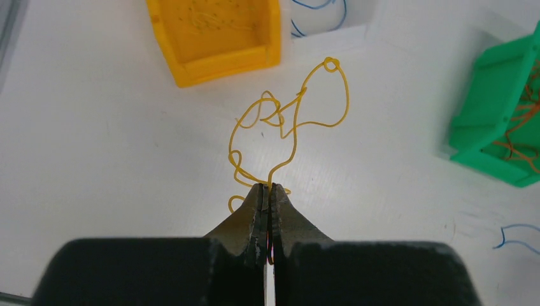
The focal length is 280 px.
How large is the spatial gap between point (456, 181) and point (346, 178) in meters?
0.17

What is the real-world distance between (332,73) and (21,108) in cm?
36.7

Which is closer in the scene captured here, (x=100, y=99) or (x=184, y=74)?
(x=184, y=74)

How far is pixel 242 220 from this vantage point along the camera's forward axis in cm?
9.2

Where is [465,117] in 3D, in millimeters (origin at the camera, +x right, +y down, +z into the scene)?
(257, -51, 366)

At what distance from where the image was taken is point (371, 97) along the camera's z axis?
369mm

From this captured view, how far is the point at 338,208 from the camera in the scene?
37.2 cm

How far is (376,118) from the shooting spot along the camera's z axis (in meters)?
0.37

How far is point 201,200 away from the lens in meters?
0.34

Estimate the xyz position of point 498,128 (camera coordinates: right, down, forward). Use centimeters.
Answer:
(25.8, -3.2, 31.3)

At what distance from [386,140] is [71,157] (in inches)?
15.52

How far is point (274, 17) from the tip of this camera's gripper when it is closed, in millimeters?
196

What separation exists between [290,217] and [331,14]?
332mm

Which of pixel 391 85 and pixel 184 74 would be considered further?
pixel 391 85

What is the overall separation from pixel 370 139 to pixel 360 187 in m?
0.07

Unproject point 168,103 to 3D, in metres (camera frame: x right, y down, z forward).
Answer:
(-0.126, -0.063, 0.330)

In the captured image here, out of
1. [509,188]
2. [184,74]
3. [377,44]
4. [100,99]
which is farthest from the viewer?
[509,188]

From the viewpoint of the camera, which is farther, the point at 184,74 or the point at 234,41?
the point at 234,41

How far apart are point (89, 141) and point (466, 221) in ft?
1.71

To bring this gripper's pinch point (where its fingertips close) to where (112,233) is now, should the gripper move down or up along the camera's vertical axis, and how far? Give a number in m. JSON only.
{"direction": "down", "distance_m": 0.075}

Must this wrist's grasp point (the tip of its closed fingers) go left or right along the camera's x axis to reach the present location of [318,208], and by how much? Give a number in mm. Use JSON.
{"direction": "right", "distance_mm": 60}

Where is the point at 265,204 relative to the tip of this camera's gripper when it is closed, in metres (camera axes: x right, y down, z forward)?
(-0.002, 0.001, -0.040)

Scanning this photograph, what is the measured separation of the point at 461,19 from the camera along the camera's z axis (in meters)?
0.38

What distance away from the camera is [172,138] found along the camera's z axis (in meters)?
0.33

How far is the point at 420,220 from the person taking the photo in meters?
0.39

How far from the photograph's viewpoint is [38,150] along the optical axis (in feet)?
1.02

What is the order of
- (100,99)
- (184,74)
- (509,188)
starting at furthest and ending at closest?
(509,188), (100,99), (184,74)
